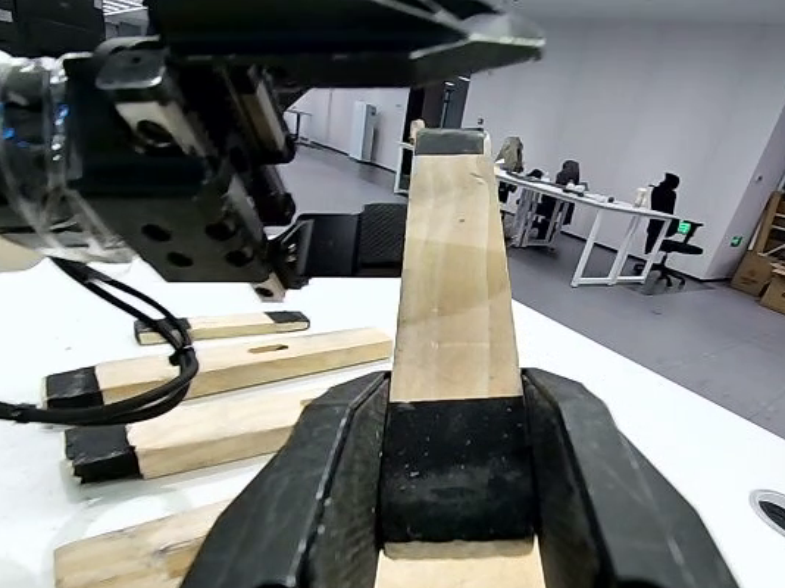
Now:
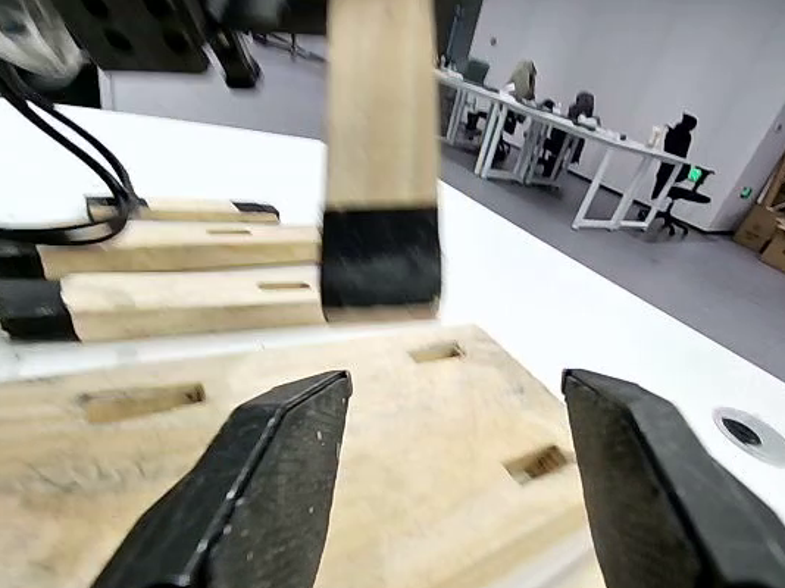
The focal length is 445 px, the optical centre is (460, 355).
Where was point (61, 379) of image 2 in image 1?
[138, 531]
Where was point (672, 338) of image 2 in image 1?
[694, 413]
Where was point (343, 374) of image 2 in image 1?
moved
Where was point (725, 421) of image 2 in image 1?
[762, 504]
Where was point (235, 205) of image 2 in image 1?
[268, 314]
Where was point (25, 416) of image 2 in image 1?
[111, 576]
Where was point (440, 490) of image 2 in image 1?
out of view
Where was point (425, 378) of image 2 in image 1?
hidden
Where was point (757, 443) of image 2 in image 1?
out of view
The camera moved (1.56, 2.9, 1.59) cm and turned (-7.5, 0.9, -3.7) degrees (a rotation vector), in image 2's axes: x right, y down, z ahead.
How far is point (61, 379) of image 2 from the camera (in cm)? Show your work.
Match in image 1: (138, 531)
Lens distortion: small
Without the rotation = (138, 531) rotated by (7.5, -0.9, 3.7) degrees = (131, 448)
Shift in x = 131 - 61 = 70 px
Pixels from centre = 131 - 460 = -329 px
Depth = (focal length * move right - pixels from centre * move ahead) / shift = (445 * 1.56 - (-329) * 1.59) / 70 = (694.2 - (-523.11)) / 70 = 1217.31 / 70 = 17.4 cm
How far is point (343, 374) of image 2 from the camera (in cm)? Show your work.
Match in image 1: it moved, so can't triangulate
Estimated depth: about 10.2 cm
